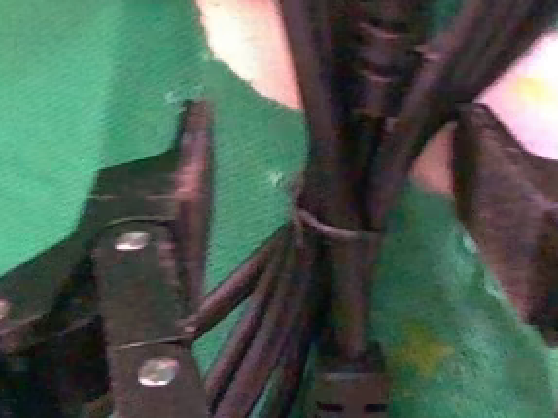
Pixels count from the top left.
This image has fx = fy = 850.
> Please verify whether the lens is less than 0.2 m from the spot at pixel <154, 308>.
Yes
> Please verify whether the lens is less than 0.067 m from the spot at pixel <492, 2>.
No
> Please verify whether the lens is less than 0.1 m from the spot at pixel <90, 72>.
No
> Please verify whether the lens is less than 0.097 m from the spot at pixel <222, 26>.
No
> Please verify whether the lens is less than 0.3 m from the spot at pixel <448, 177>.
Yes
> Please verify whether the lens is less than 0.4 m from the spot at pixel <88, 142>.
Yes
